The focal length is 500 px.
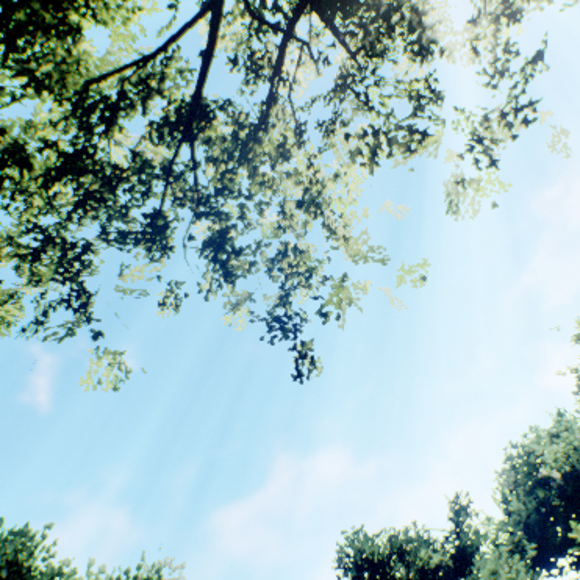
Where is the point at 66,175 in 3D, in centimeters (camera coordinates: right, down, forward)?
(-401, -203, 967)

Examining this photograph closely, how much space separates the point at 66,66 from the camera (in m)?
9.07

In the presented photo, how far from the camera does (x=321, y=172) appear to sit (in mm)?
14698

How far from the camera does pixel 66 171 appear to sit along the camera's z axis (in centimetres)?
1047

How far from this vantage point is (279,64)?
11068mm

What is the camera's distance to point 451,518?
52782 mm

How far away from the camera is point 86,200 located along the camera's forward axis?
960 centimetres

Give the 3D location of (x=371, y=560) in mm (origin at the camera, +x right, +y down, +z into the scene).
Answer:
(8584, 28088, 49351)

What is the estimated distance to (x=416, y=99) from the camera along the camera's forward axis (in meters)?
8.85

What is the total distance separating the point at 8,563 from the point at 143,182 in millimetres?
31109

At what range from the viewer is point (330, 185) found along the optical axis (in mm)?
9079

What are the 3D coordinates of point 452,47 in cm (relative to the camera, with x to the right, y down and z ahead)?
(298, -434, 915)

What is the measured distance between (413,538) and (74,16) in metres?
60.4

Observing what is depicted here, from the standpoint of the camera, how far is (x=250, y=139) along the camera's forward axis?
418 inches
